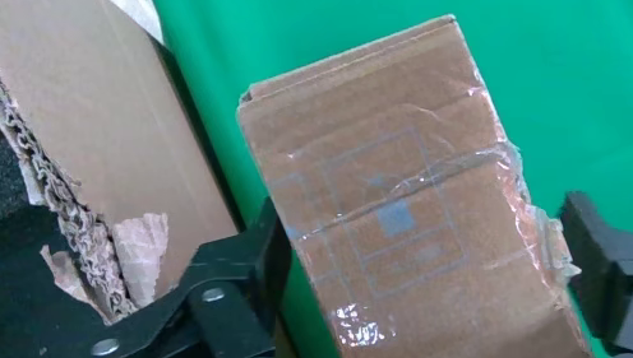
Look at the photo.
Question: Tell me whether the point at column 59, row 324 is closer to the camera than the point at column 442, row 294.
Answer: no

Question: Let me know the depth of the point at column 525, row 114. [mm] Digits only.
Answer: 351

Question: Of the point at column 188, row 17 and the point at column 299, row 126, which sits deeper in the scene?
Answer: point at column 188, row 17

